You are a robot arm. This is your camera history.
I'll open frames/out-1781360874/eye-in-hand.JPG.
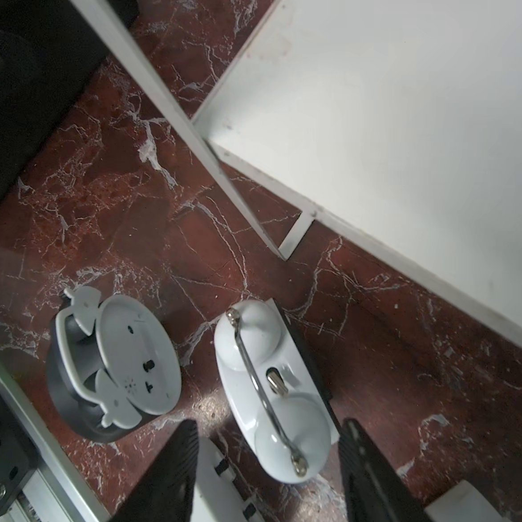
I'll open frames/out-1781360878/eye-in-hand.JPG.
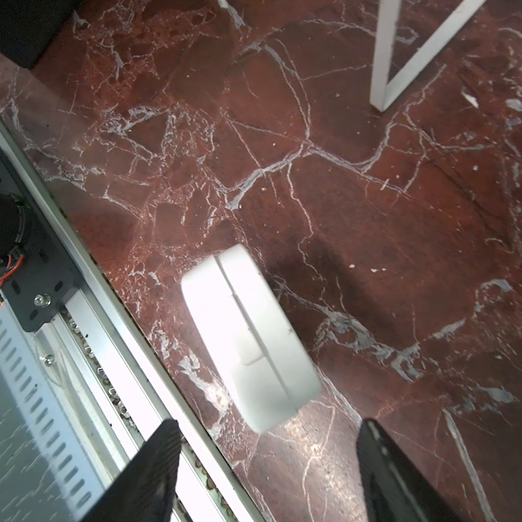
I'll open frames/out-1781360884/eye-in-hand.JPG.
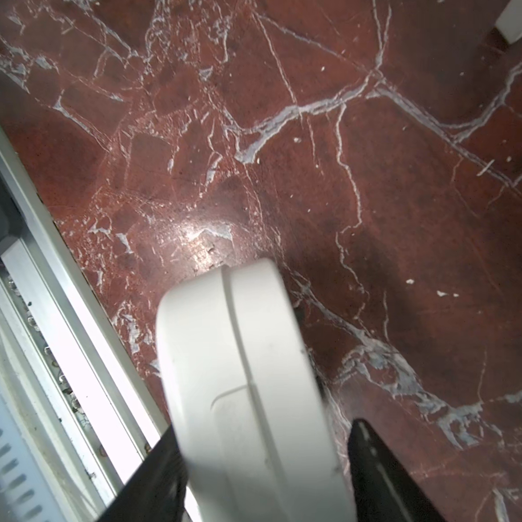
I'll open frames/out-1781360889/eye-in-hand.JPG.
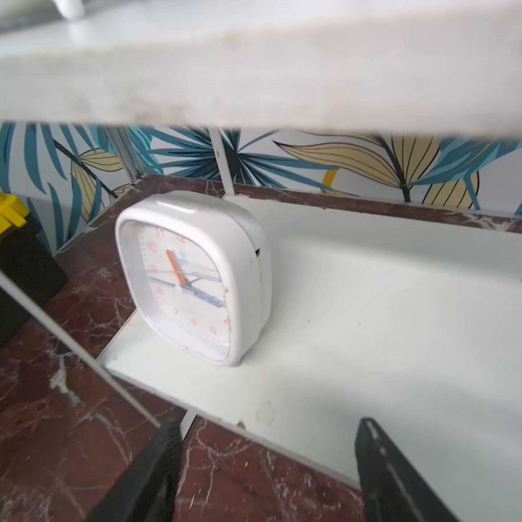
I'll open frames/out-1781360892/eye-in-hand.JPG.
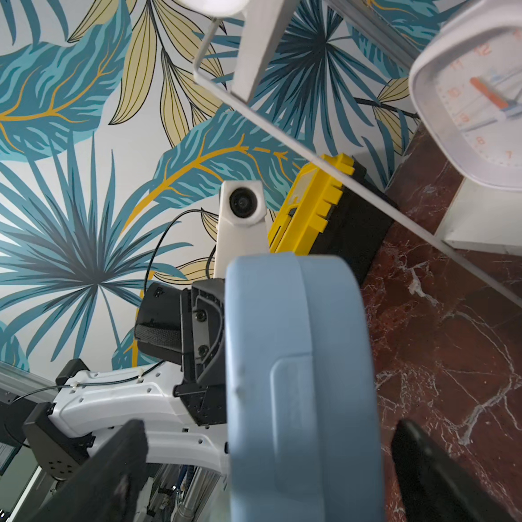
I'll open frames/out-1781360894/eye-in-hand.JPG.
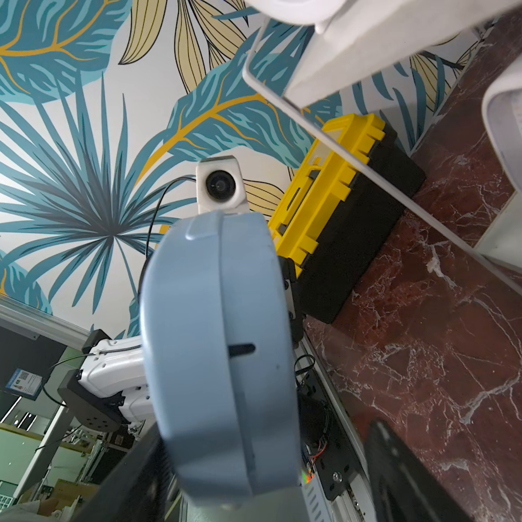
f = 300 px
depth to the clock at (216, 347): 76 millimeters
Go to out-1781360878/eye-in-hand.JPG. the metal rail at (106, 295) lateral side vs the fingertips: left
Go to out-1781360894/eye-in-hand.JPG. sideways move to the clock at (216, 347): 13 millimeters to the left
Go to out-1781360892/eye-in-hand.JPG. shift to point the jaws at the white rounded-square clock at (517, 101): 116 millimeters to the right and 88 millimeters up
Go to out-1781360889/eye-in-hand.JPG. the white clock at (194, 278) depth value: 173 millimeters
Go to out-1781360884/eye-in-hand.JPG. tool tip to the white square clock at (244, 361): 34 millimeters
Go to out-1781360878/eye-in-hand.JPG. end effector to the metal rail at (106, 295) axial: 168 millimeters
